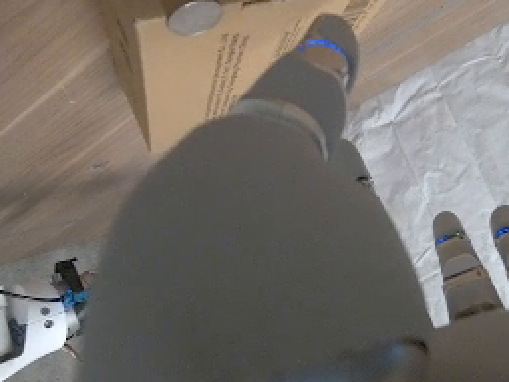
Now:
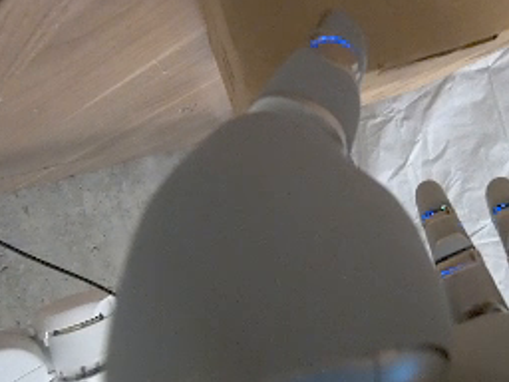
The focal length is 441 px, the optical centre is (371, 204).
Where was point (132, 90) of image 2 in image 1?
[38, 124]
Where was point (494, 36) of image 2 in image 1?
out of view
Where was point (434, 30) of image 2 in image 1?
out of view
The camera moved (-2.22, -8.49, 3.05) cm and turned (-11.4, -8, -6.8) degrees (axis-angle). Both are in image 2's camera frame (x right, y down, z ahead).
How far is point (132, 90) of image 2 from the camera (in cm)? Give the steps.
Same point in image 1: (38, 124)
Lens distortion: small, but non-square pixels can throw off triangulation
Estimated depth ≈ 36.0 cm
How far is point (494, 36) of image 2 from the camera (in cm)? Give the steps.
Same point in image 1: out of view, so can't triangulate
Estimated depth ≈ 16.7 cm
